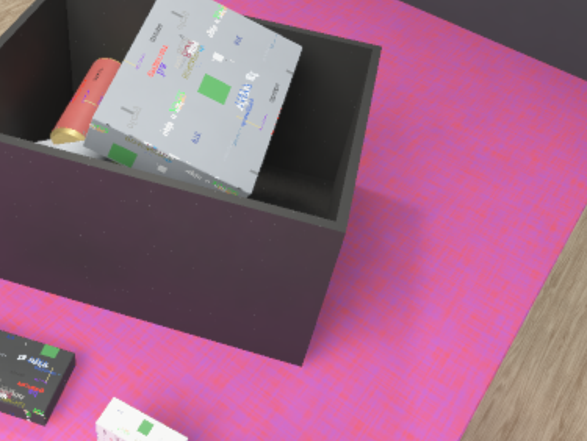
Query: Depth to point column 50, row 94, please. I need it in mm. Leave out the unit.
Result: 851
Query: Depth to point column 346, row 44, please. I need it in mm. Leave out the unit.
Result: 793
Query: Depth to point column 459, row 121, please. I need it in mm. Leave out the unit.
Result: 1091
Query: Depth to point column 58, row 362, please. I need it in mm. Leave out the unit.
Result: 680
